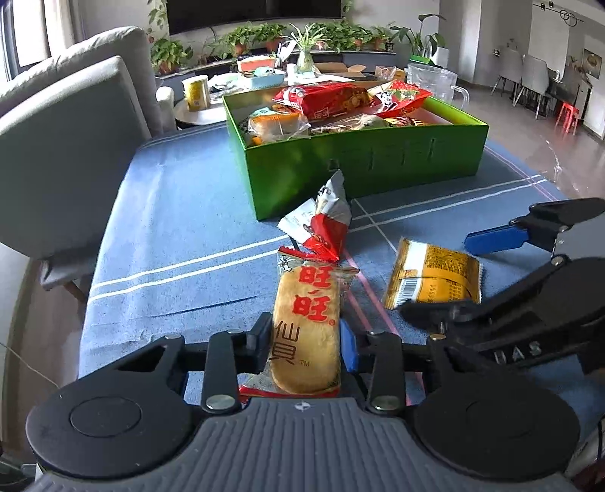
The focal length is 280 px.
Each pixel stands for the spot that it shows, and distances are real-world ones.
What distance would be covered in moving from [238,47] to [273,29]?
0.353 meters

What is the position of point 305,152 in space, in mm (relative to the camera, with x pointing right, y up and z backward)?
(2, 79, -211)

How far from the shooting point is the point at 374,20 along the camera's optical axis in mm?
2097

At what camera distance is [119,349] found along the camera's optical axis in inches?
6.09

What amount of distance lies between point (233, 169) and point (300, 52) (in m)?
1.127

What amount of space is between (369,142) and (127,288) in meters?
0.230

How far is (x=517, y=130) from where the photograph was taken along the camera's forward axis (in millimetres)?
2063

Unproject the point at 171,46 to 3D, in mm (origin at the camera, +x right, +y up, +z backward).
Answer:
(-1010, 1601, -1568)

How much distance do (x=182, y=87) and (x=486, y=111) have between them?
9.867ft

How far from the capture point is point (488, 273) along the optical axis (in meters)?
0.190

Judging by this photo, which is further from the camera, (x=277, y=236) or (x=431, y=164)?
(x=431, y=164)

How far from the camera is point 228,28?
5.841 ft

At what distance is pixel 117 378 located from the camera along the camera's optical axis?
0.060 m

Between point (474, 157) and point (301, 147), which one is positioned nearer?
point (301, 147)

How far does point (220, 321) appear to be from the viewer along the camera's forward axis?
173 mm

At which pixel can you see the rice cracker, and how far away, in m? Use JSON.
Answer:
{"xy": [306, 325], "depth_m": 0.139}

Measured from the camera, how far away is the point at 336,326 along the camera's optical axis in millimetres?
140

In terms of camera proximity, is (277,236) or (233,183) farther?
(233,183)
